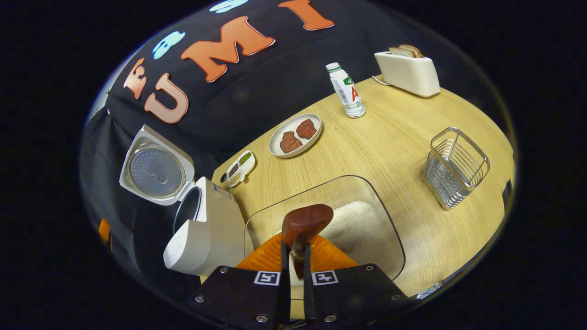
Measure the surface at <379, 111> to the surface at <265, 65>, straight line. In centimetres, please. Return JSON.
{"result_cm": 50.7}
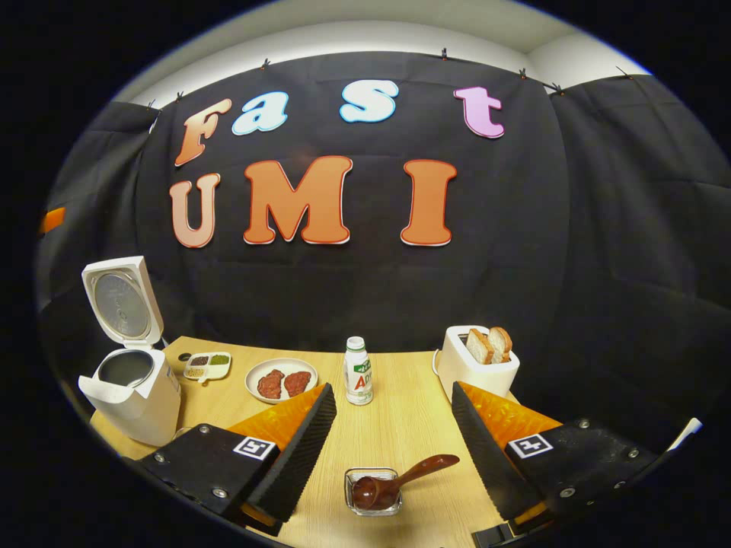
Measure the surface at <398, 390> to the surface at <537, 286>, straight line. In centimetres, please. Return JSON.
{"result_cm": 66.5}
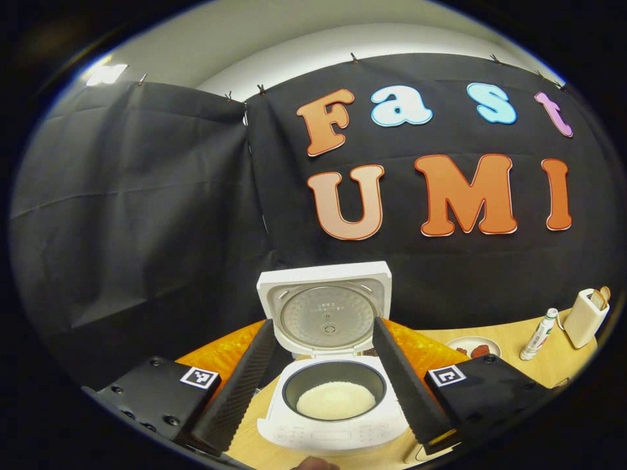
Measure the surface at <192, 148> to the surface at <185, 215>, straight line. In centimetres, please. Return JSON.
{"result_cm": 34.1}
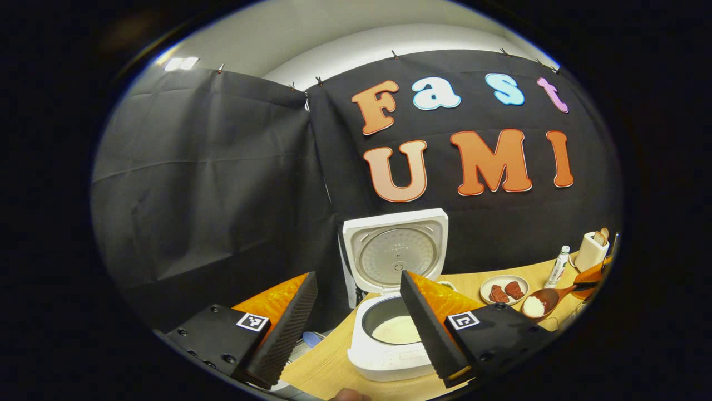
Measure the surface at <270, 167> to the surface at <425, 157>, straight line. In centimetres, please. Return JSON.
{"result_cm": 70.6}
